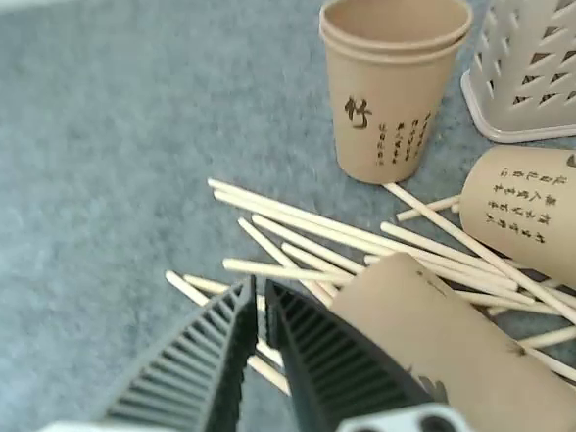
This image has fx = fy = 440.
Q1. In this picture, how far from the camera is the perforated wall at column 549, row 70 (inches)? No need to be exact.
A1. 10 inches

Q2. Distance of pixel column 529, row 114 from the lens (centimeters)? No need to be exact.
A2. 27 centimeters

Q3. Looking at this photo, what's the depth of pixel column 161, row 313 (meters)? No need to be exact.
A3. 0.26 meters

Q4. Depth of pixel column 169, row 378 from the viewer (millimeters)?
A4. 90 millimeters

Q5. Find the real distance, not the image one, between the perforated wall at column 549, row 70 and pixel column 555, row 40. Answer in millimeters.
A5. 20 millimeters

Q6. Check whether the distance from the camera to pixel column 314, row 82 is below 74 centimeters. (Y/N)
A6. Y

